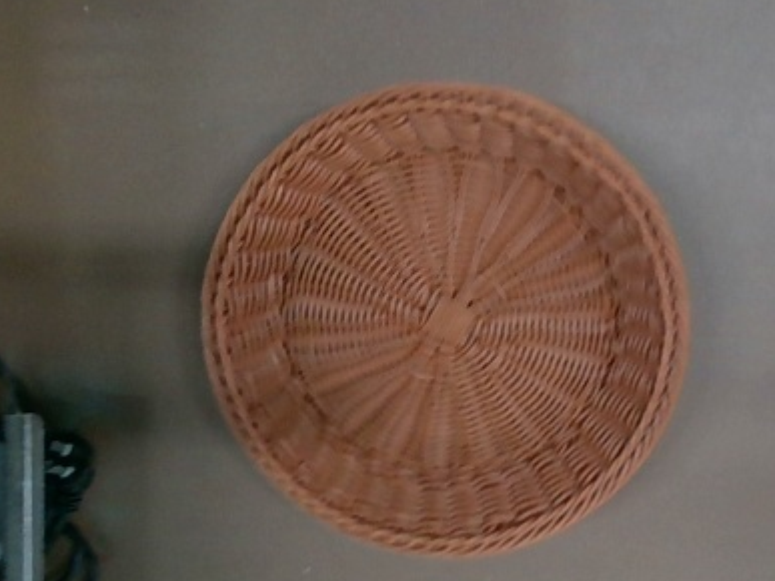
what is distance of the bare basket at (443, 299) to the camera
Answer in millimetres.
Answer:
Approx. 507 mm.
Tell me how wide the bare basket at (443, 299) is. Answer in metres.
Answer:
Approx. 0.292 m.
